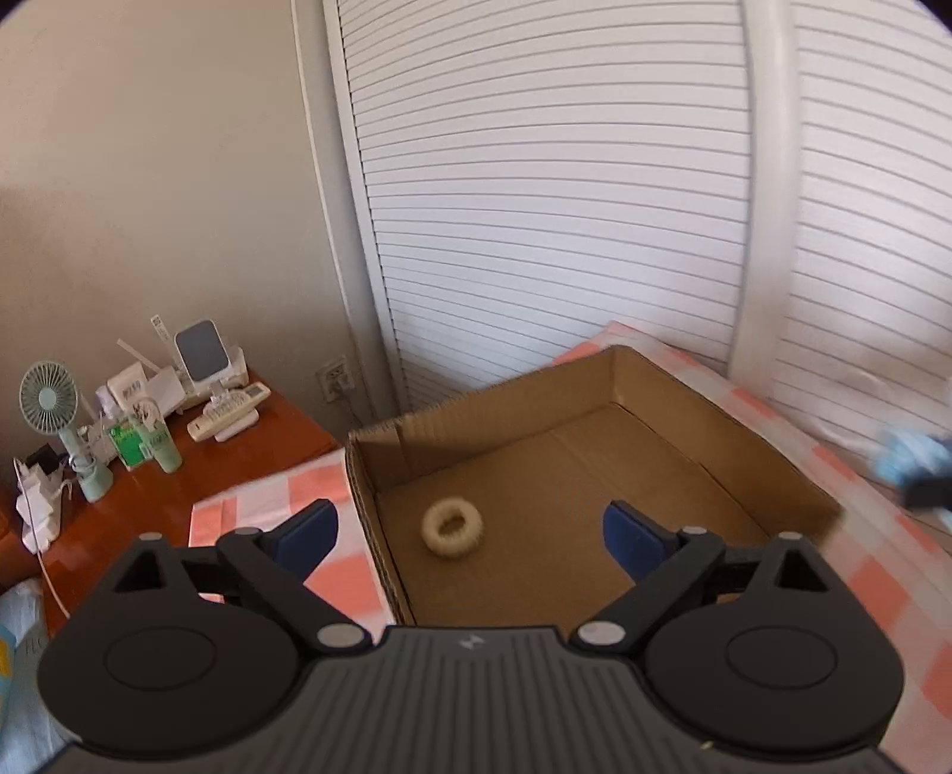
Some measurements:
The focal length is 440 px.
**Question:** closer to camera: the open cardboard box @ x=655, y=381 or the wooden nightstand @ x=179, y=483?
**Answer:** The open cardboard box

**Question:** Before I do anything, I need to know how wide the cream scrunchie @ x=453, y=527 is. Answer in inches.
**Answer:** About 1.7 inches

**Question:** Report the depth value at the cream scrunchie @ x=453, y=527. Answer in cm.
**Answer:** About 30.7 centimetres

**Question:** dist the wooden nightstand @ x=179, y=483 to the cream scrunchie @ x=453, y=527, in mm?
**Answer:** About 410 millimetres

